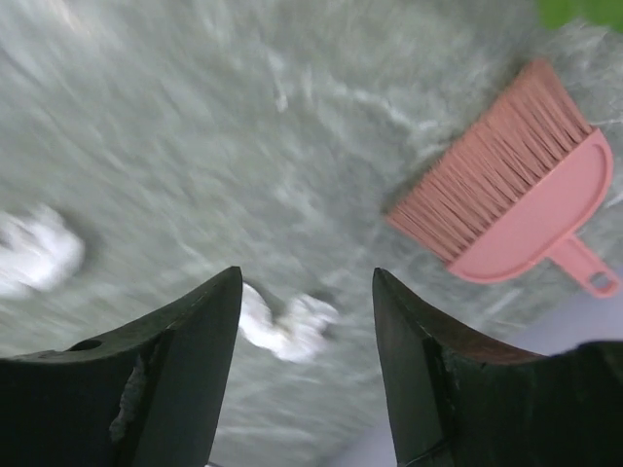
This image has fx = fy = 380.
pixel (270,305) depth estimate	27 cm.
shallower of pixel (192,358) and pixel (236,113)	Pixel (192,358).
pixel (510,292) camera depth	29 cm.
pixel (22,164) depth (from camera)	20 cm.
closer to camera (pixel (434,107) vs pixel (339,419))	Pixel (434,107).
